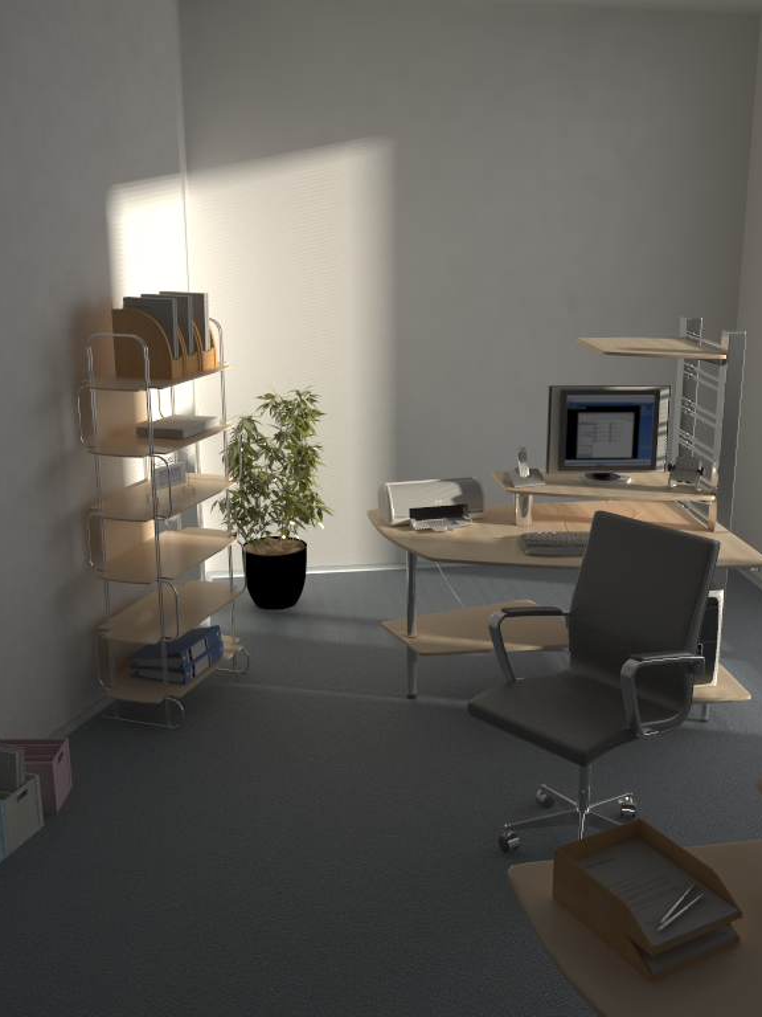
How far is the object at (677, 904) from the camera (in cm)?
225.9
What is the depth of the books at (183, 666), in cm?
495.0
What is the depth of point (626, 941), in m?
2.298
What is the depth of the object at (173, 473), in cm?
473.6
